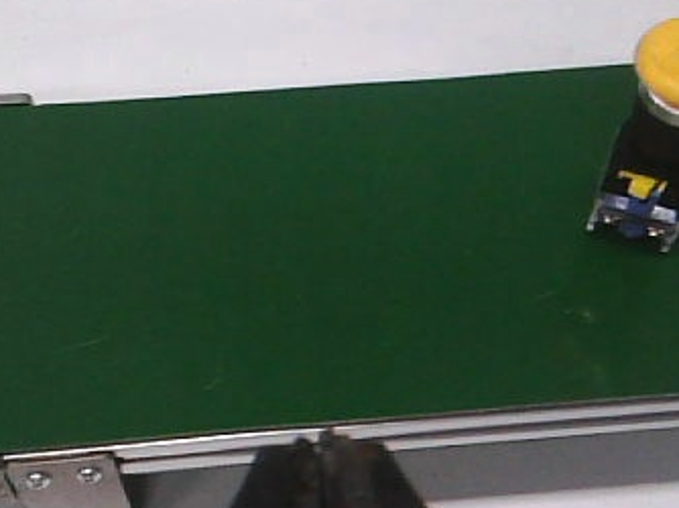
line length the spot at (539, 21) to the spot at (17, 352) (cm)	32.7
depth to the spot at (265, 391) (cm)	31.7
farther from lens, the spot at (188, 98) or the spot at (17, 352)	spot at (188, 98)
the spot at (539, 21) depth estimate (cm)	52.4
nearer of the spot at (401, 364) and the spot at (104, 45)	spot at (401, 364)
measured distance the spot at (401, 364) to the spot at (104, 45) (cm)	26.8
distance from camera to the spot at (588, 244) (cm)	35.4
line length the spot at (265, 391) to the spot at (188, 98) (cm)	13.4
